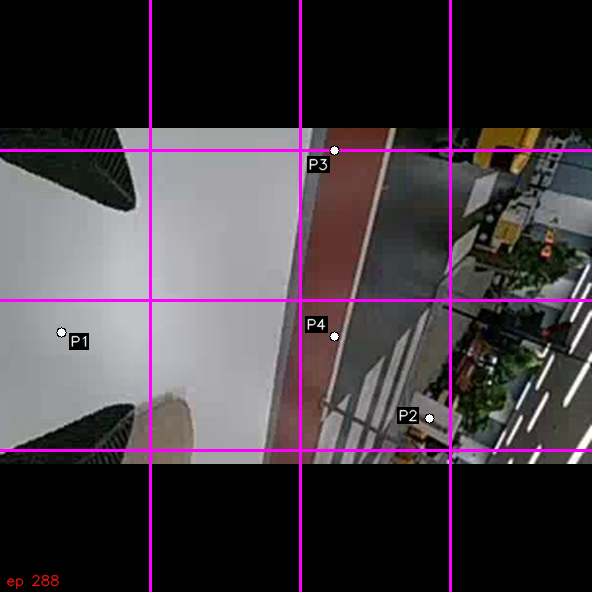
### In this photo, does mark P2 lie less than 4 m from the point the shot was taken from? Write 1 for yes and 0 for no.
0

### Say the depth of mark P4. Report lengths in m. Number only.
3.36

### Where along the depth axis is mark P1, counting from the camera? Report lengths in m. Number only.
0.32

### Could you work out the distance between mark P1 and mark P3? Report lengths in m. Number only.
2.14

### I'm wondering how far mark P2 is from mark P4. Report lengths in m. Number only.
4.99

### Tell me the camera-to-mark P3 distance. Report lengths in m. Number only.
2.26

